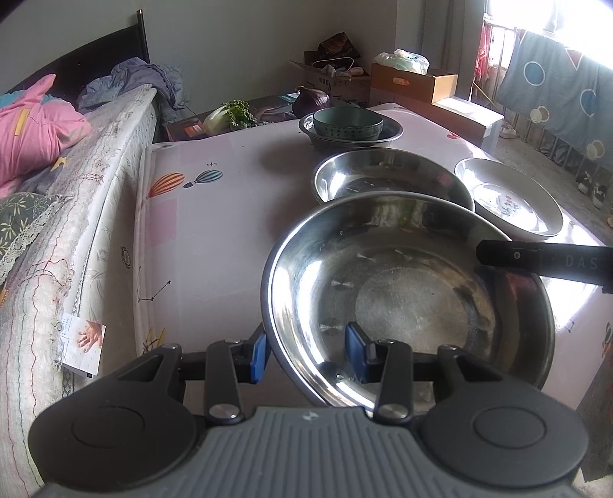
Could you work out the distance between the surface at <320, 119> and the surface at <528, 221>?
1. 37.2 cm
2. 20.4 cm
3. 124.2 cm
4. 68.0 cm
1
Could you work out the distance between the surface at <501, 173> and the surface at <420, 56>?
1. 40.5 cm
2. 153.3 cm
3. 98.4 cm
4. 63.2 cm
3
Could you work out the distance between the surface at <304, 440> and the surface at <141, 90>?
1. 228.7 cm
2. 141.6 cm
2
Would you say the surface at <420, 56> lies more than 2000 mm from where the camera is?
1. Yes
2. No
2
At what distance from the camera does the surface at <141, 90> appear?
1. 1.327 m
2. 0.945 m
2
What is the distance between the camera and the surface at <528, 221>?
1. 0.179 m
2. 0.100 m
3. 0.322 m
3
